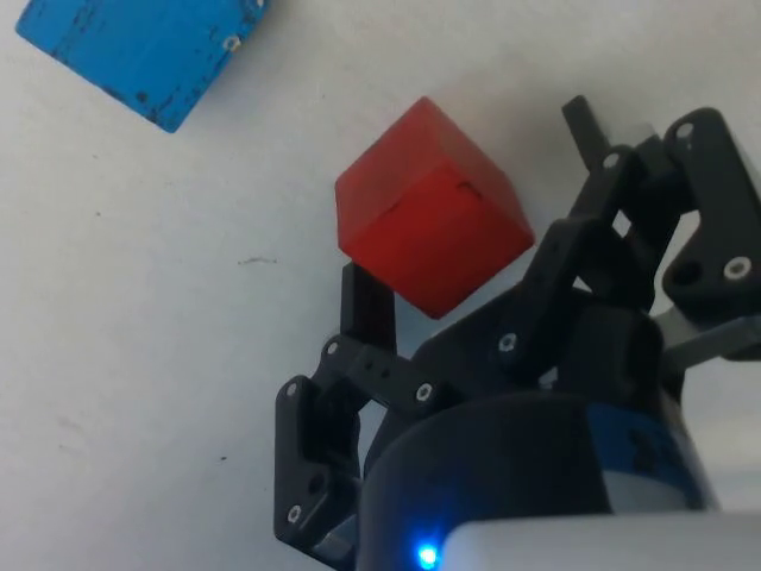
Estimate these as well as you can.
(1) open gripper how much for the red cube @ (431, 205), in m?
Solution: Width-wise, the red cube @ (431, 205) comes in at 0.066 m.
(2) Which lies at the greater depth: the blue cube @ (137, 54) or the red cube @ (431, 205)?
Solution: Measured from the camera, the farther of the blue cube @ (137, 54) and the red cube @ (431, 205) is the red cube.
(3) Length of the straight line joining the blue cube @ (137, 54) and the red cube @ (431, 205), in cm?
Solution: From the blue cube @ (137, 54) to the red cube @ (431, 205) it is 9.7 cm.
